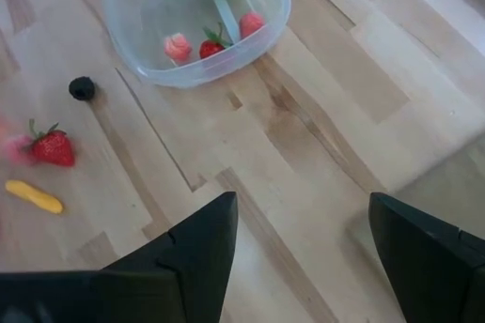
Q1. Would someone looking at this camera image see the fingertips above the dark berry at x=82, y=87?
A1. no

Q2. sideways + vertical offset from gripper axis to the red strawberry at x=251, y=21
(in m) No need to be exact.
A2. left 0.04 metres, up 0.07 metres

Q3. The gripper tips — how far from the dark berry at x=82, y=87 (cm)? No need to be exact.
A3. approximately 30 centimetres

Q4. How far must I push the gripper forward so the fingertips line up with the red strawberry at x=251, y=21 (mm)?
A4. approximately 237 millimetres

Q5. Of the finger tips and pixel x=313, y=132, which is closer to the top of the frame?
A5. pixel x=313, y=132

